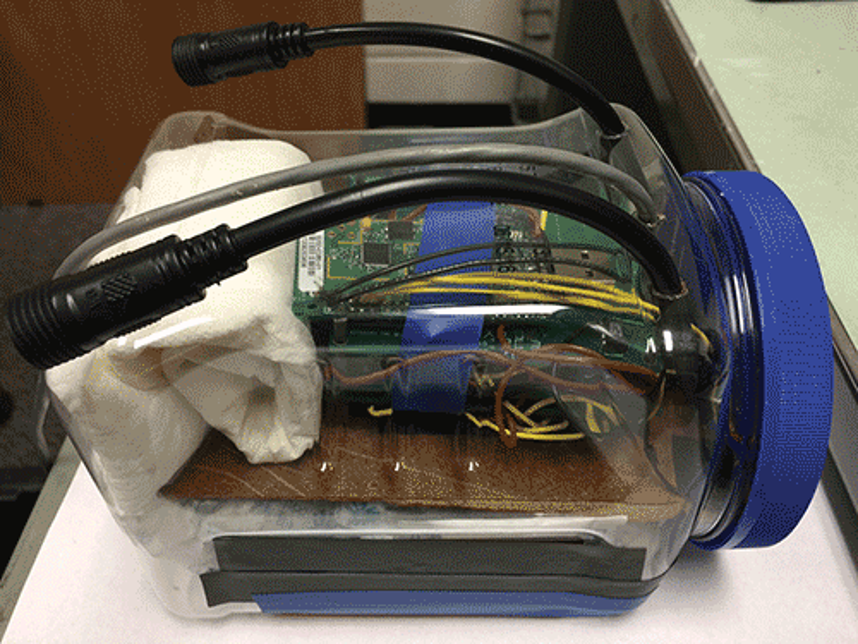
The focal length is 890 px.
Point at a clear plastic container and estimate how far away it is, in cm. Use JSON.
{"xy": [424, 390], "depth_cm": 32.3}
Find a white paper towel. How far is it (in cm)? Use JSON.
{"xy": [199, 344], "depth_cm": 28.9}
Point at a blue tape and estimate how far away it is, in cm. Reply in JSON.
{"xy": [447, 601], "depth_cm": 32.1}
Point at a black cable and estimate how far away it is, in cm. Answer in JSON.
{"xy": [223, 253], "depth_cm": 23.5}
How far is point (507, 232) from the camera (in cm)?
33.5
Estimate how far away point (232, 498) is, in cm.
31.4
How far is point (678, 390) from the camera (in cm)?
29.8
